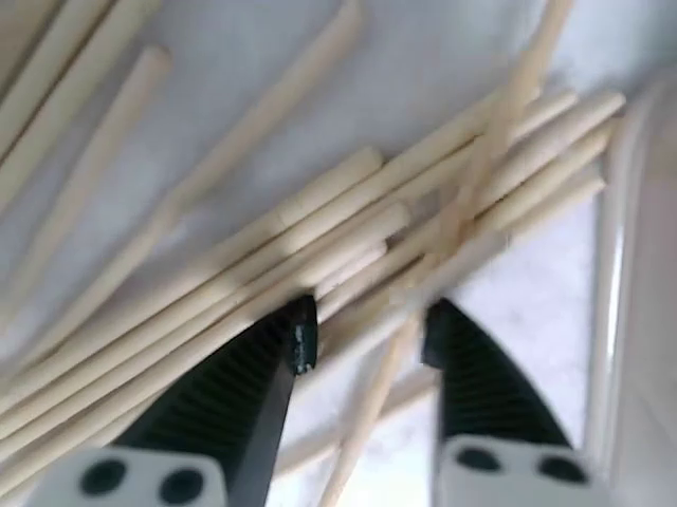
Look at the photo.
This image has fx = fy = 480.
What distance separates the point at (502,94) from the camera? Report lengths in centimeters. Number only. 9.9
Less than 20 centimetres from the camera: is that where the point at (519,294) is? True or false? true
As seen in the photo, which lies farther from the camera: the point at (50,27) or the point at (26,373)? point at (26,373)
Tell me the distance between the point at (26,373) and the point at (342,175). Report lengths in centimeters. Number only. 10.5
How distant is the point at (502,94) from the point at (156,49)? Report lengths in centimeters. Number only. 7.1
